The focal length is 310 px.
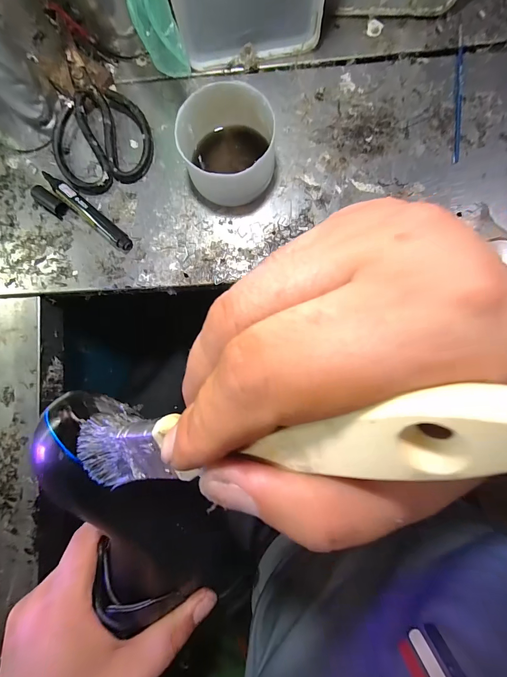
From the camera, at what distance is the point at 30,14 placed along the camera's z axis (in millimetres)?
373

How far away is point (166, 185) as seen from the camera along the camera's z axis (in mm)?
346

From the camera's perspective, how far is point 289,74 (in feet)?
1.143

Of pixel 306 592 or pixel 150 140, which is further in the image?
pixel 150 140

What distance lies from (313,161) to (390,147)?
8.3 cm

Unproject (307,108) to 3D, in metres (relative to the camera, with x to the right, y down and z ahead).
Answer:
(0.059, -0.254, 0.344)

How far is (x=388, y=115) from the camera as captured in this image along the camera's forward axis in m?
0.339

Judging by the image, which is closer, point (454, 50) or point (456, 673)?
point (456, 673)

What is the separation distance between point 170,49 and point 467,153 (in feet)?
1.020

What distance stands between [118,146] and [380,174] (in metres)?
0.292

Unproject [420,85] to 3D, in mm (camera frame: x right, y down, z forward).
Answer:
(183, -276, 339)

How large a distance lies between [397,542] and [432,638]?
0.091 metres

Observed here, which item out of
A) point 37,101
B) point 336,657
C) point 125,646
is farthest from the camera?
point 37,101

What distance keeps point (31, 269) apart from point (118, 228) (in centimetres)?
10.7

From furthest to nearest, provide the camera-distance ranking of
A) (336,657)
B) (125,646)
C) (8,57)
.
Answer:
(8,57) > (336,657) > (125,646)

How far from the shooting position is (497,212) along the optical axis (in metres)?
0.330

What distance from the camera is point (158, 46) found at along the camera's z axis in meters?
0.269

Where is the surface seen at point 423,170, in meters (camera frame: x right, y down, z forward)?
(0.182, -0.180, 0.333)

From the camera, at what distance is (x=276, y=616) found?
29.8 centimetres

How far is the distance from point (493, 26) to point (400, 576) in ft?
1.856

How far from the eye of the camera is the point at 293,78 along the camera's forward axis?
0.347 meters

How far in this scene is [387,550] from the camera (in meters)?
0.290
